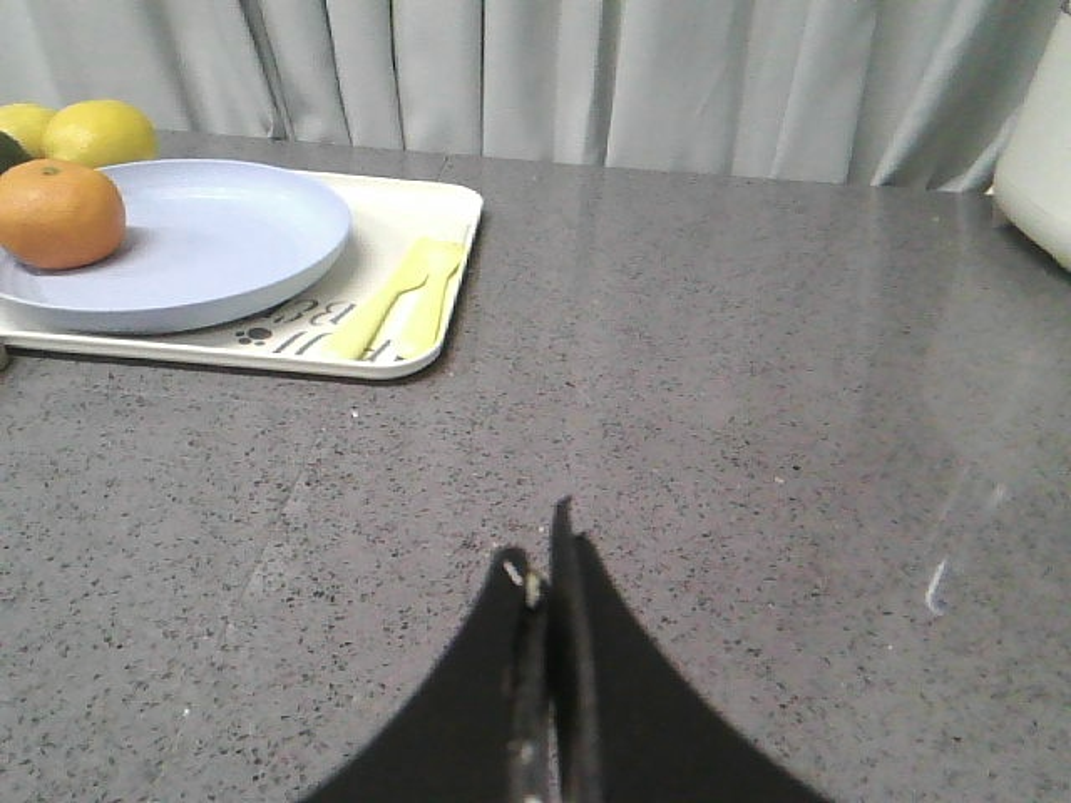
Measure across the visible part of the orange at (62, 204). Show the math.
Real span: about 6.4 cm
Opposite edges: (62, 161), (62, 268)
Apparent span = 268 - 161 = 107 px
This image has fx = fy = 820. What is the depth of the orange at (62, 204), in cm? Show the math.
Distance = focal length * real span / apparent span = 820 * 6.4 / 107 = 49.0 cm
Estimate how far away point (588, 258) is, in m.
0.587
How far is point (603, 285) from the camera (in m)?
0.554
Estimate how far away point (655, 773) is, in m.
0.064
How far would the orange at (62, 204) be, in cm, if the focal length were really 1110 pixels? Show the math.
Distance = focal length * real span / apparent span = 1110 * 6.4 / 107 = 66.4 cm
